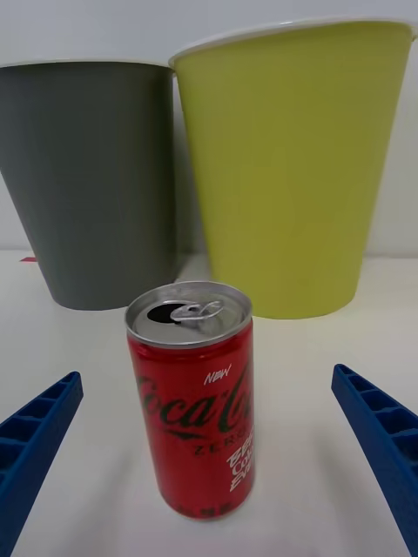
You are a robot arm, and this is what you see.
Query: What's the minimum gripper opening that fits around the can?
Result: about 4.7 cm
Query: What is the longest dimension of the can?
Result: about 10.9 cm
